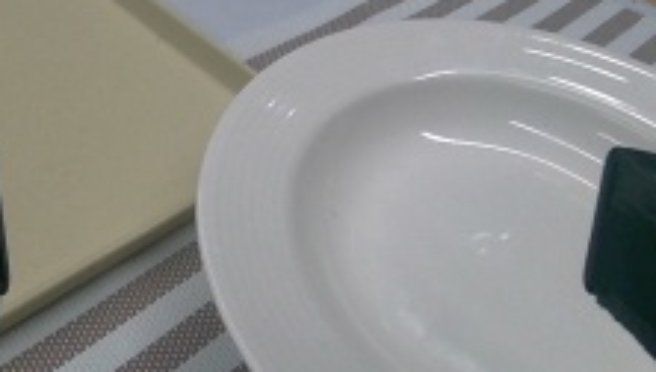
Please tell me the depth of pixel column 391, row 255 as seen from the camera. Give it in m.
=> roughly 0.228 m
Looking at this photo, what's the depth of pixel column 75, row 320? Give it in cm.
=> roughly 19.7 cm
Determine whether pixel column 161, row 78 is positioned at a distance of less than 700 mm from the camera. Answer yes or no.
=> yes
